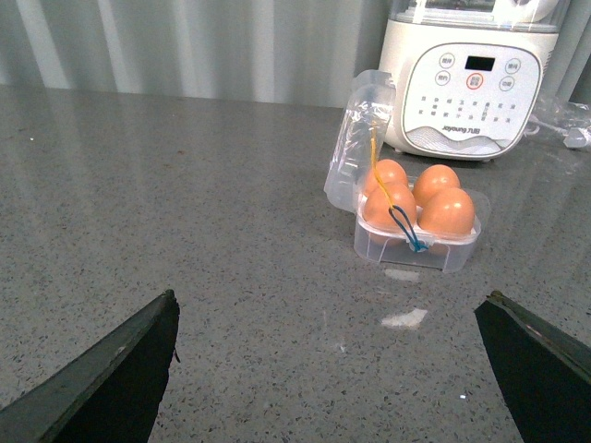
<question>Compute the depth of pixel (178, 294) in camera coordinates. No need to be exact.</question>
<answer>About 0.27 metres.</answer>
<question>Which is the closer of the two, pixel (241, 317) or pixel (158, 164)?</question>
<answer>Pixel (241, 317).</answer>
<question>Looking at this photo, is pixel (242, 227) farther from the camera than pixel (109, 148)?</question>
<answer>No.</answer>
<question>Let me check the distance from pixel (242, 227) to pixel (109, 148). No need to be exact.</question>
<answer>About 0.28 metres.</answer>
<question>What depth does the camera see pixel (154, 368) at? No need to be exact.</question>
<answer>About 0.09 metres.</answer>
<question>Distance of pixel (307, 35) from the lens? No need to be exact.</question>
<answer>About 0.69 metres.</answer>
